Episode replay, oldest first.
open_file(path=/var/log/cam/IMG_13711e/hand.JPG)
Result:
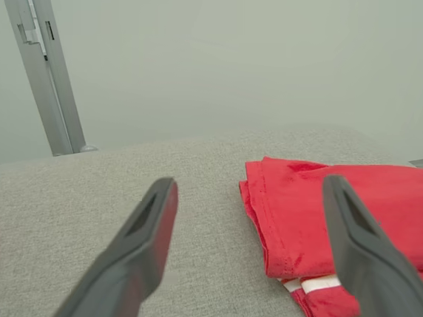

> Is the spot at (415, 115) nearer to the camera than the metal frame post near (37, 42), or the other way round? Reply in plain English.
I'd say the metal frame post near (37, 42).
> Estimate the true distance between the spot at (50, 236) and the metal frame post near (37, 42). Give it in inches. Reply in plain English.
It's about 20.0 inches.
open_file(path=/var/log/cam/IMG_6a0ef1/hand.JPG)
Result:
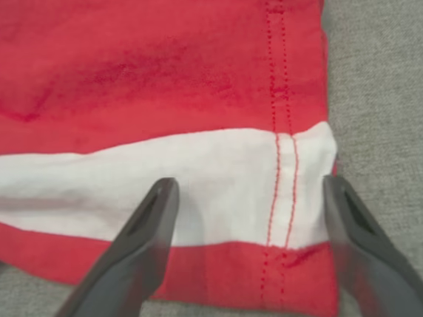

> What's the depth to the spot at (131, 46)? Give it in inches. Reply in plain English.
5.4 inches, roughly.
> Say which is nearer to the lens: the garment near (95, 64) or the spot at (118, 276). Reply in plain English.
Pretty sure it's the spot at (118, 276).
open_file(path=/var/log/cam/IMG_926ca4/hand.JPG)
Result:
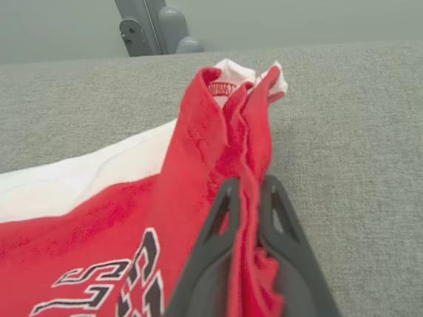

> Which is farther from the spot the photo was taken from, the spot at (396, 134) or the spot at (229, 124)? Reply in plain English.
That's the spot at (396, 134).
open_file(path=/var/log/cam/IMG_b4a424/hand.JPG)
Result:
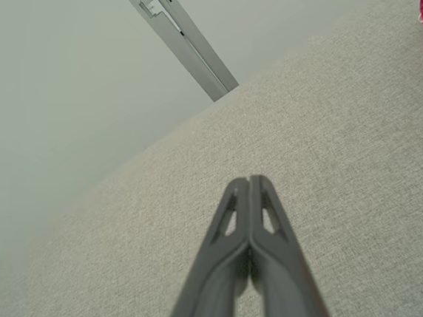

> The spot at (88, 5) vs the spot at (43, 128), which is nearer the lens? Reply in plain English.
The closer one is the spot at (88, 5).
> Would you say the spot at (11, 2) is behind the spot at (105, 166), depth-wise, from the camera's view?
no
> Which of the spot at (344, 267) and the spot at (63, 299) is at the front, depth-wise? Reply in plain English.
The spot at (344, 267), by the look of it.
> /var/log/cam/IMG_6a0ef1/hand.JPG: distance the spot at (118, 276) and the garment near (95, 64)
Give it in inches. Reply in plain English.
Around 3.6 inches, point to point.
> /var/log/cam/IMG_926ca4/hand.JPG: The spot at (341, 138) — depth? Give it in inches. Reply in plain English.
Maybe 7.7 inches.
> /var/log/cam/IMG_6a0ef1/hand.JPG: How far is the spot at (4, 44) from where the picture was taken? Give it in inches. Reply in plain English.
About 6.0 inches.
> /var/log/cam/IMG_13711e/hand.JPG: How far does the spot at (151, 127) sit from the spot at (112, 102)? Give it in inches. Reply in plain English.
I get 3.9 inches.
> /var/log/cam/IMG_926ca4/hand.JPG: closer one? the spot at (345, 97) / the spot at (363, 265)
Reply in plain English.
That's the spot at (363, 265).
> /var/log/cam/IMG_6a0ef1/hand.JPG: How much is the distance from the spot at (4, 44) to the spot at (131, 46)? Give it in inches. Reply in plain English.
Close to 2.2 inches.
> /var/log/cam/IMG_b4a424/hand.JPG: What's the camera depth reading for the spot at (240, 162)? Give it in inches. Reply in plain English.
Looks like 13.1 inches.
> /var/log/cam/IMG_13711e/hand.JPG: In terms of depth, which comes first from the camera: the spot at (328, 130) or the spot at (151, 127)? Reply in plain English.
Looks like the spot at (328, 130).
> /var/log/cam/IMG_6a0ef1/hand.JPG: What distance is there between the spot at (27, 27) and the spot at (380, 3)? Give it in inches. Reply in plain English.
Straight line: 5.7 inches.
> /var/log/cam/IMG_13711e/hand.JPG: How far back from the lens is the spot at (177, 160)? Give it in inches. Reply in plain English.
17.8 inches from the camera.
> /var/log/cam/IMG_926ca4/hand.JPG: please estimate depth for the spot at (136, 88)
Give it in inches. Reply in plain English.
Close to 9.9 inches.
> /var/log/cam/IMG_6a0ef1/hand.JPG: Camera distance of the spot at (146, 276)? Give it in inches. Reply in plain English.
That's 3.2 inches.
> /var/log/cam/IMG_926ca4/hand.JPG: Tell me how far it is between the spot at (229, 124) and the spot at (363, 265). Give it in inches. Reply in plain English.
Straight line: 3.3 inches.
